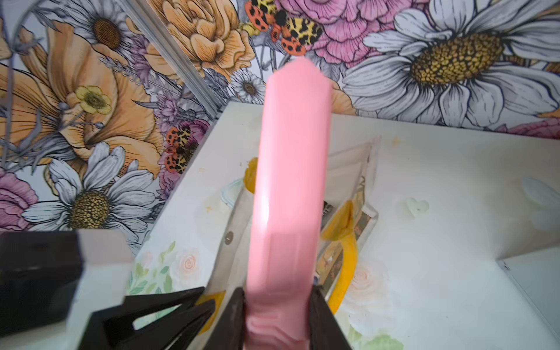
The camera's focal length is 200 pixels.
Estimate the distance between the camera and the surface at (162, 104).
~0.587 m

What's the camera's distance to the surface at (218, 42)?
~0.470 m

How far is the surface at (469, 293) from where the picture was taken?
~0.285 m

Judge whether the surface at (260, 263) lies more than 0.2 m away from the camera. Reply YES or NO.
NO

